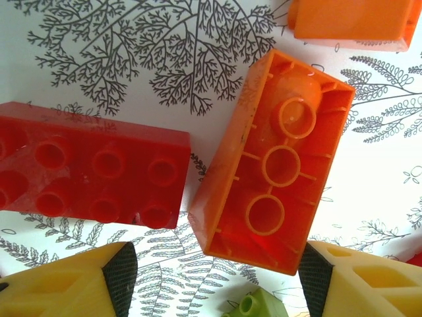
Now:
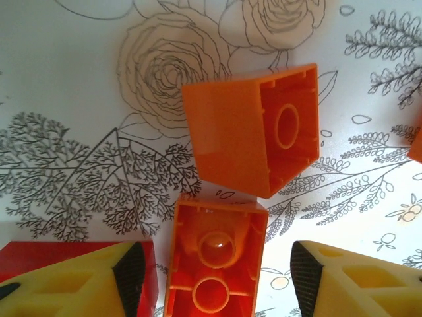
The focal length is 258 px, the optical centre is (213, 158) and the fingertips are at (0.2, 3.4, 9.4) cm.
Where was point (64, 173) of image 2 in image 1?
[124, 4]
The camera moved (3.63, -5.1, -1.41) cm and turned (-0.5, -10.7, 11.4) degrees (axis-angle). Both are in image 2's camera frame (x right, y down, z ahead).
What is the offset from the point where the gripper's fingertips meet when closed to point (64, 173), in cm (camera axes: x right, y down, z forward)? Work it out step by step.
Same point in image 1: (124, 4)
Lens distortion: small
Without the rotation = (124, 4) rotated by (0.5, 10.7, -11.4) degrees = (148, 24)
Disparity in y = 24 − 173 = -149 px
Pixels from centre = 24 − 158 = -134 px
Depth = (focal length × move down − pixels from centre × move ahead) / disparity = (258 × (-5.1) − (-134) × (-1.41)) / (-149) = (-1315.8 − 188.94) / (-149) = -1504.74 / (-149) = 10.1 cm
Right of the camera = (x − centre x) × depth / focal length = (64 − 213) × 10.1 / 258 = -5.8 cm
Down from the camera = (y − centre y) × depth / focal length = (173 − 158) × 10.1 / 258 = 0.6 cm
From the fingertips = (right, down, depth) − fingertips = (-5.8, 0.6, 10.1) − (0.2, 3.4, 9.4) = (-6.0, -2.8, 0.7) cm
Is that point where the fingertips would close? no
